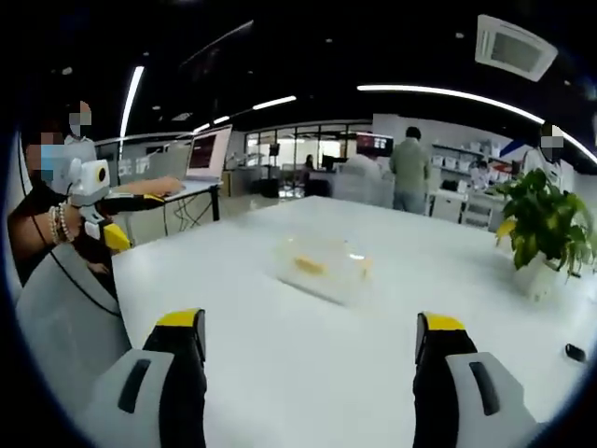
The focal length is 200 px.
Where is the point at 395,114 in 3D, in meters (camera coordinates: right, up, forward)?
(2.663, 3.396, 4.807)

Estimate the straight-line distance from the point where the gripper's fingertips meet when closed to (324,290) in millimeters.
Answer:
219

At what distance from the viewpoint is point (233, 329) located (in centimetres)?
25.4

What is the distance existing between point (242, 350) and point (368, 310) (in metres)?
0.214

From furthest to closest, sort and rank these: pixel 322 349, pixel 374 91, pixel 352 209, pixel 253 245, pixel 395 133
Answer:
pixel 395 133 → pixel 374 91 → pixel 352 209 → pixel 253 245 → pixel 322 349

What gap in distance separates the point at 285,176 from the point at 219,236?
517.1cm

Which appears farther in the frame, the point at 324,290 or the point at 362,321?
the point at 324,290

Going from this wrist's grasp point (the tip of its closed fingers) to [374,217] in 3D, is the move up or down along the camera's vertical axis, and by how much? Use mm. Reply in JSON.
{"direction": "up", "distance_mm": 103}

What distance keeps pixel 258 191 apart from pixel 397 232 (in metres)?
5.297

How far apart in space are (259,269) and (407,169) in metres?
2.389

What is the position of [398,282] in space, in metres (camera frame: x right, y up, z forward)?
(0.199, -0.119, 0.382)

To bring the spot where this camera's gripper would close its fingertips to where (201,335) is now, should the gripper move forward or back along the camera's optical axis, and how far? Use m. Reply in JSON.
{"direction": "back", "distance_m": 0.044}

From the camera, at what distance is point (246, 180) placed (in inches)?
213.50

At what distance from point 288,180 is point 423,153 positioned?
4029 millimetres

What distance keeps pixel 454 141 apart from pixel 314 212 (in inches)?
220.06

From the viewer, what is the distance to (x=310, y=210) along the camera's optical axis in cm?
96.5

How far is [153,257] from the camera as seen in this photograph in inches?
16.70

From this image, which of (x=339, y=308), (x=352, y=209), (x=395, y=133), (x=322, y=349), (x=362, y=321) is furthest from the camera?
(x=395, y=133)

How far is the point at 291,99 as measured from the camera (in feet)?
15.192

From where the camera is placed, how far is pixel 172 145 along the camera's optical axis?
15.658ft

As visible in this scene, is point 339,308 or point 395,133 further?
point 395,133

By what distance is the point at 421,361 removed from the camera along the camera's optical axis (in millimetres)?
65

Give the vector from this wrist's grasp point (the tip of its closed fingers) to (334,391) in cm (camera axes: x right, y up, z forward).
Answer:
(2.1, -13.3, 3.9)

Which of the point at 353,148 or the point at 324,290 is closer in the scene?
the point at 324,290

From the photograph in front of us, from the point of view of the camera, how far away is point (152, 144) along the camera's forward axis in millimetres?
4391

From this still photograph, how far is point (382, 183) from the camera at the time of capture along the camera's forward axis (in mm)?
1404

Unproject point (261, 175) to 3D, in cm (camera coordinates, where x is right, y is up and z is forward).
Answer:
(-131.9, 154.1, 558.3)
